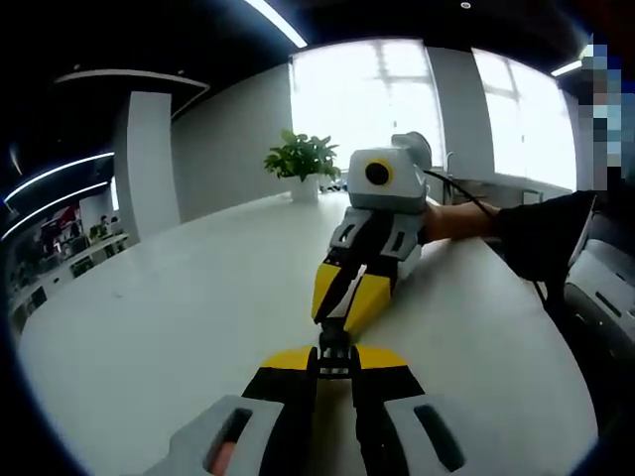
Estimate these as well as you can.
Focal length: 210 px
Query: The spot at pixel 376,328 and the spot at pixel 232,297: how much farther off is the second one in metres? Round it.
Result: 0.07
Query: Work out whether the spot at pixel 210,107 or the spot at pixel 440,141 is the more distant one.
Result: spot at pixel 210,107
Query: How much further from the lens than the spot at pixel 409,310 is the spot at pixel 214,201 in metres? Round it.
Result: 2.66
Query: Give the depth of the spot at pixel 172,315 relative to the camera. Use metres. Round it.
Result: 0.19
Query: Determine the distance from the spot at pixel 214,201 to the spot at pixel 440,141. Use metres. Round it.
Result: 3.14
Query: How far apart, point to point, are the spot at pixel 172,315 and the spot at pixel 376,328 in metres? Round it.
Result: 0.22
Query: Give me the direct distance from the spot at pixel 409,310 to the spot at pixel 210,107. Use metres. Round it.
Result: 3.58
